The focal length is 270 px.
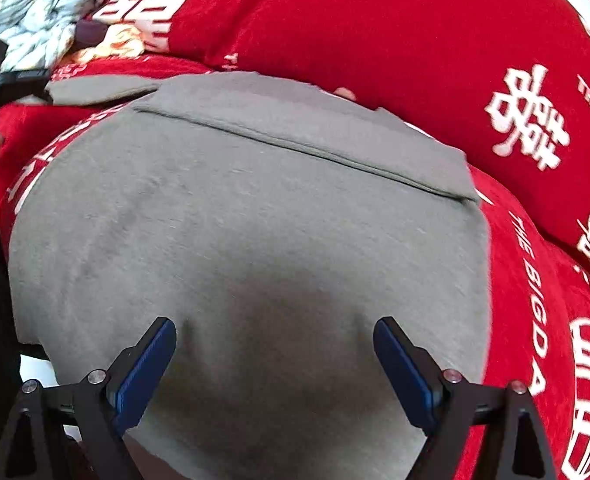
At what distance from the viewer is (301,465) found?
92mm

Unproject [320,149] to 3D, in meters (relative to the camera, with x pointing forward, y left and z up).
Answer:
(0.230, -0.024, 0.081)

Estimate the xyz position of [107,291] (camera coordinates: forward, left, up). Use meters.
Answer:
(0.125, 0.107, -0.029)

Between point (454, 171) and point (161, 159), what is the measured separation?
12.17 inches

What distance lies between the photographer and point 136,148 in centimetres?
19.8

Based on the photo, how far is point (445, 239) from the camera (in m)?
0.20

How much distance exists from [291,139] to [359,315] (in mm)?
162

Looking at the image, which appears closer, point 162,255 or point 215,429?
point 215,429

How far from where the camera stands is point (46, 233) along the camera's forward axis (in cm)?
13.5

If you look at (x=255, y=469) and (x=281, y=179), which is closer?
(x=255, y=469)

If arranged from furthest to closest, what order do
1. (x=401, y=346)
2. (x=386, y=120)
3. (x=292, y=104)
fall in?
(x=386, y=120) > (x=292, y=104) > (x=401, y=346)

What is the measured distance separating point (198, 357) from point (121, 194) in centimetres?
13.2

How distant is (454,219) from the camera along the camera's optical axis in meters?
0.22

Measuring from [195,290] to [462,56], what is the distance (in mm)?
501

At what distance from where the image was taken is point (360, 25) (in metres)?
0.34

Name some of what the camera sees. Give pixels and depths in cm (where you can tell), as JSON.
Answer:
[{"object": "red blanket", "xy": [534, 264]}, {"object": "band", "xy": [303, 129]}, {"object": "grey sweater", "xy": [246, 229], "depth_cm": 16.6}]

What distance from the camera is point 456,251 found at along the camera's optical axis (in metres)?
0.19

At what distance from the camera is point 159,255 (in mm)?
144
